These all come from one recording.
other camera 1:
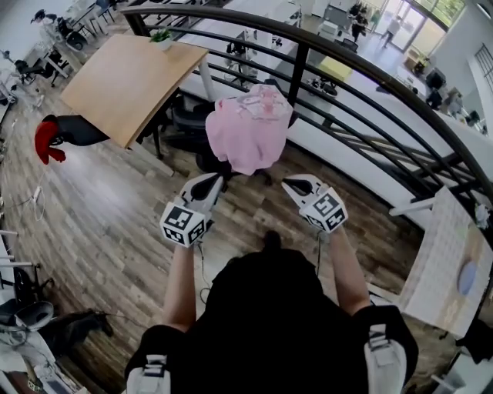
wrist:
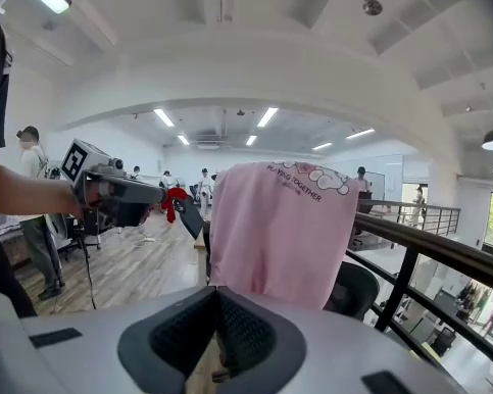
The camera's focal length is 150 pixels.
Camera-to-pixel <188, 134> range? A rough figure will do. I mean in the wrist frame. 176 inches
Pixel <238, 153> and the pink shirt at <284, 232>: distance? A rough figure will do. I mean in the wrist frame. 194 inches
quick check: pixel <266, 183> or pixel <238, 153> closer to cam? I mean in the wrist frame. pixel <266, 183>
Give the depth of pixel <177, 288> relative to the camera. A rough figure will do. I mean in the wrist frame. 56 inches
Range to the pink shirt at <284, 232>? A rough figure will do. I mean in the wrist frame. 8 inches
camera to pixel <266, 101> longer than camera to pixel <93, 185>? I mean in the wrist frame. yes
